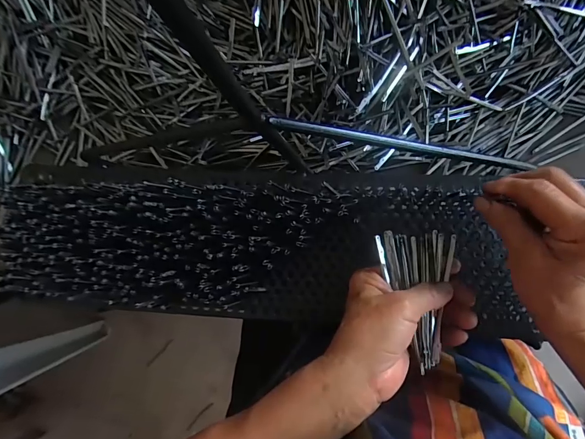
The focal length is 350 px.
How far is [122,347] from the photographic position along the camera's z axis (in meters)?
1.087

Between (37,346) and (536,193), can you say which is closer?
(536,193)

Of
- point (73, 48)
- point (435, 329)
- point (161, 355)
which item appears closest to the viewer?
point (435, 329)

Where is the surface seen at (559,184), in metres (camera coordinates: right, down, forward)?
(0.182, -0.024, 0.222)

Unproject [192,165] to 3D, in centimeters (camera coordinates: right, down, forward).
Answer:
(-11.4, -6.3, 43.2)

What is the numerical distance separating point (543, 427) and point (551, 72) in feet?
1.154

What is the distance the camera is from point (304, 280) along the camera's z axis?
0.344 m

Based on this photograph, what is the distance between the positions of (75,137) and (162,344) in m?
0.764

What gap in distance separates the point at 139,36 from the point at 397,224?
1.203 ft

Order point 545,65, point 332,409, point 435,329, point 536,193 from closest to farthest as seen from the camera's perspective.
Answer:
point 536,193
point 332,409
point 435,329
point 545,65

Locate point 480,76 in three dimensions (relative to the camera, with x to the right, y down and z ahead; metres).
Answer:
(0.210, -0.158, 0.371)

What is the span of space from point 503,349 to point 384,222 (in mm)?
211

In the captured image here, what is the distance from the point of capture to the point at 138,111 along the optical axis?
446mm

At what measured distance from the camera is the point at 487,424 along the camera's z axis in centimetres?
25.1

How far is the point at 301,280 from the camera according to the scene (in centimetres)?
34.4

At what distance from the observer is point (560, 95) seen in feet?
1.119

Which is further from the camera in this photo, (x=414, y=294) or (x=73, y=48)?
(x=73, y=48)

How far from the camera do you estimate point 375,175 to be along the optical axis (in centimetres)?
40.0

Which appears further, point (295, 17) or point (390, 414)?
point (295, 17)

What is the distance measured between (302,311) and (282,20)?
30.9 cm

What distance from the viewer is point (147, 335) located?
108.3 centimetres

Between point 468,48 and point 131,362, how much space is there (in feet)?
3.727

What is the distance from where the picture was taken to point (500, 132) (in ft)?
1.214
